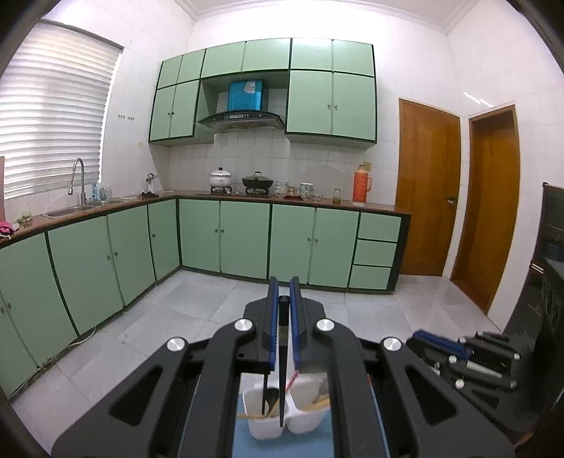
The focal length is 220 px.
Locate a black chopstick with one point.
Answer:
(282,370)

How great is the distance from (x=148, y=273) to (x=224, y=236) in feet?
2.520

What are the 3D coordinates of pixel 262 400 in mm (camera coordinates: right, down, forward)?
(-38, 304, 298)

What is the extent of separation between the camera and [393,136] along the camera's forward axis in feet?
6.354

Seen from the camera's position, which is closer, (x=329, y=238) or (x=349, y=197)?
(x=329, y=238)

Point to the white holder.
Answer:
[303, 420]

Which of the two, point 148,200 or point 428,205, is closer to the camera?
point 148,200

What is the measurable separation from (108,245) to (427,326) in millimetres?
2381

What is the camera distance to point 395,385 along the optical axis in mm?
46

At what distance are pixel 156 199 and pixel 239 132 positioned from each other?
46.43 inches

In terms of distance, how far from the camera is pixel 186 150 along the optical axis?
2342 millimetres

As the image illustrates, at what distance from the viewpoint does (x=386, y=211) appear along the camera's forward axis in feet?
5.335

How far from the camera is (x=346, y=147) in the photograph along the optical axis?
2053mm

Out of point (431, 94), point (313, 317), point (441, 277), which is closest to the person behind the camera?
point (313, 317)

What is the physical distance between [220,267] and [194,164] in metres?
1.289

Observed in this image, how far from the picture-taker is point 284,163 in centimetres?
220.3

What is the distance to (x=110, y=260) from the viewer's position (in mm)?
1108

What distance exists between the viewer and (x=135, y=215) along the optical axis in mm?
1359

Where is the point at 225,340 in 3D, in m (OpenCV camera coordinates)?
(-0.021, 0.040, 0.069)
